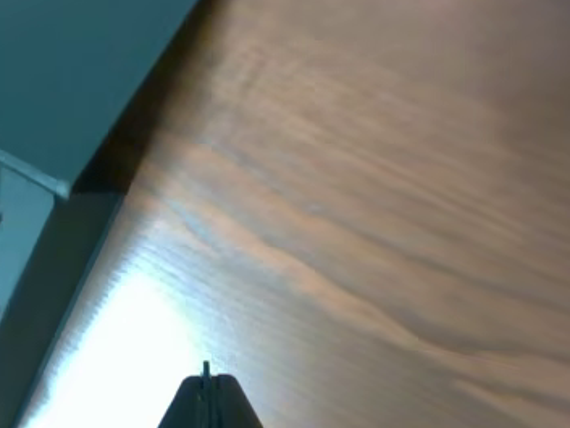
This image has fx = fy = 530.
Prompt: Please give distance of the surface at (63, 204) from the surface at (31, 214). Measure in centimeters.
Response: About 8.7cm.

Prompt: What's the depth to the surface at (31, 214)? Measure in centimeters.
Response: It's about 29.0cm away.

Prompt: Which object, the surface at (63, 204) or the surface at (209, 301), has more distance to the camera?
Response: The surface at (209, 301) is the more distant one.

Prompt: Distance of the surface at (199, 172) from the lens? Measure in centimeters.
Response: The depth is 29.0cm.

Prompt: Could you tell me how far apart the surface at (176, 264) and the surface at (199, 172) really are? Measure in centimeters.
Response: Close to 5.4cm.

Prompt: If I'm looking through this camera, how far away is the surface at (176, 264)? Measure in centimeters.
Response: Roughly 29.2cm.

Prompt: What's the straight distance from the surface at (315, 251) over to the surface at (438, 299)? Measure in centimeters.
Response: It's about 6.9cm.

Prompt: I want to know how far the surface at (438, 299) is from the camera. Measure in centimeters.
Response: The camera is 29.1cm from the surface at (438, 299).

